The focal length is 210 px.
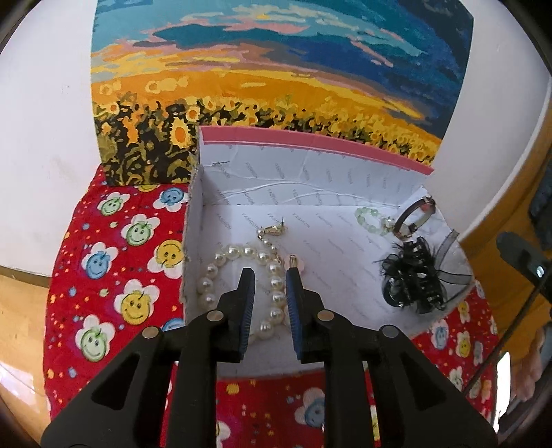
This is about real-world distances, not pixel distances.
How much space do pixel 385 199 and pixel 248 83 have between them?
0.223 meters

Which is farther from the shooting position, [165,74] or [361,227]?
[361,227]

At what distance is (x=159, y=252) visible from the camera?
0.557ft

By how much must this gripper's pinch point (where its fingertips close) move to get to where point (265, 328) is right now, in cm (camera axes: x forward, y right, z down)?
(1.2, -0.3, 4.4)

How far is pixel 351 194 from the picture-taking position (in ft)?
0.797

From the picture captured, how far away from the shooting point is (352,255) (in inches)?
8.07

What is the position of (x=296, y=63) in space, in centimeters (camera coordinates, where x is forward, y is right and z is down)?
(16.5, 2.6, -15.3)

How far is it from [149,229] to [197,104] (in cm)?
13.0

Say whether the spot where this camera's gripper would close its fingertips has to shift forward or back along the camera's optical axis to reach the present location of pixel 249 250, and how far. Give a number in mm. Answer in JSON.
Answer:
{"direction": "forward", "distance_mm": 53}

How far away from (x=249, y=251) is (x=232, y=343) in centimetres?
11.8

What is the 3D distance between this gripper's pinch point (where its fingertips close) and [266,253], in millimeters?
55

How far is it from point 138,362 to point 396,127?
0.330m

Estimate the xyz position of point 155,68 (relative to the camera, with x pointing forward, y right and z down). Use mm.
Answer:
(139, -106, -141)

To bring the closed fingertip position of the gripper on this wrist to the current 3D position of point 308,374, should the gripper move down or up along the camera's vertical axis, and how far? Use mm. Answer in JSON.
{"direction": "down", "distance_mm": 79}

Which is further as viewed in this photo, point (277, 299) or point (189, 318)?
point (277, 299)

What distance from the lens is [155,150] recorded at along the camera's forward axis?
19.7cm

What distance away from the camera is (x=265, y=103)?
7.53 inches

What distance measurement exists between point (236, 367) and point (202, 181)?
160mm

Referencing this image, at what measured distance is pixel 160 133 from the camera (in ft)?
0.612

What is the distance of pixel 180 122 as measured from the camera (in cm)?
18.5

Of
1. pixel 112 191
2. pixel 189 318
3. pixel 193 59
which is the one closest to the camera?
pixel 189 318

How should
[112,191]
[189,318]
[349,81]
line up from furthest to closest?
1. [112,191]
2. [349,81]
3. [189,318]

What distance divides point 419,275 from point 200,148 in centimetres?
22.2

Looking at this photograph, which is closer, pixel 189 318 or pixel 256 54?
pixel 189 318

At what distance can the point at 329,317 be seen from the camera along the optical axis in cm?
7.5

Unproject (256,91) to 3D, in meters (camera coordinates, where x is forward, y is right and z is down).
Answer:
(0.180, -0.013, -0.126)

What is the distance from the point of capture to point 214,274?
0.536 ft
